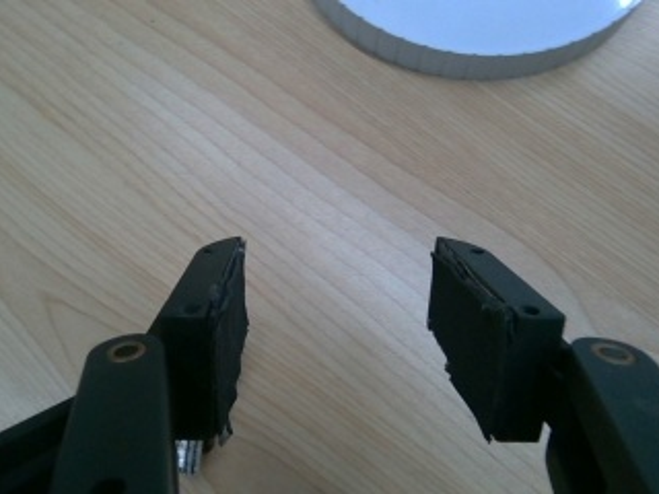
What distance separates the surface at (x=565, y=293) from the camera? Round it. 0.17 m
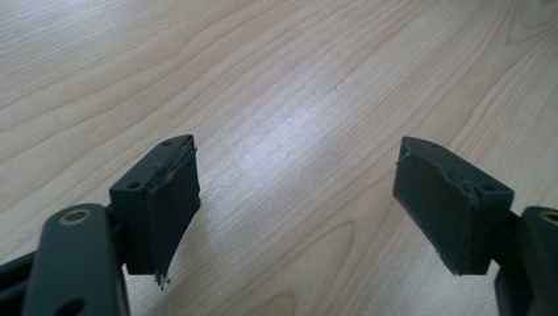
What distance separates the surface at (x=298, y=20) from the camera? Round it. 0.18 m
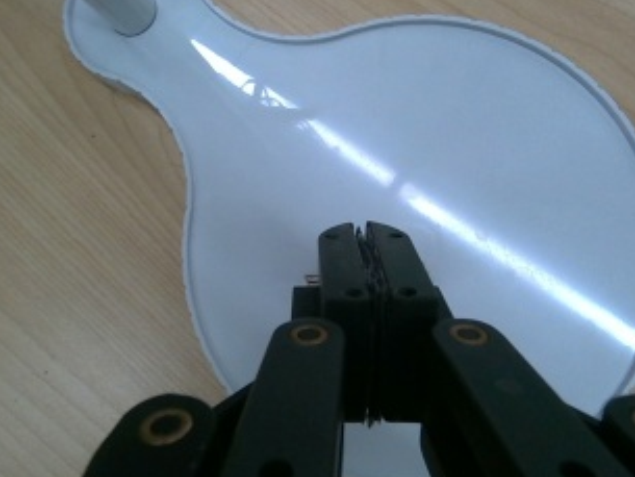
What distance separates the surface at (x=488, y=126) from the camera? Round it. 0.16 m
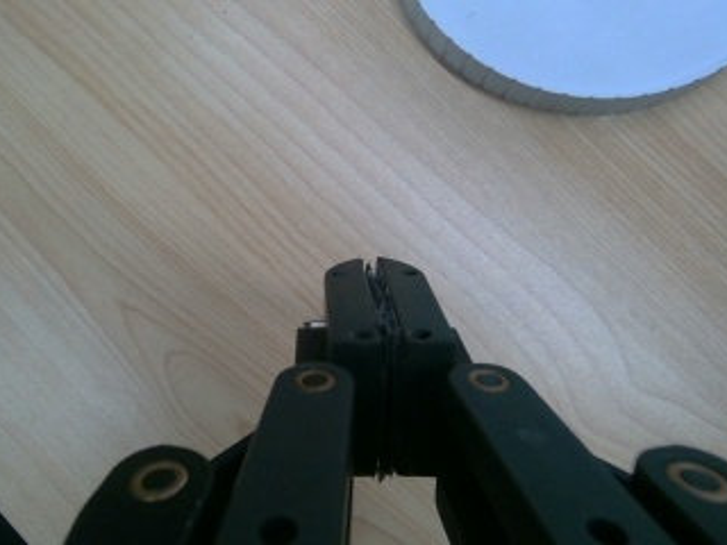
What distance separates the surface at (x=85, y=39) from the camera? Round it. 0.21 m
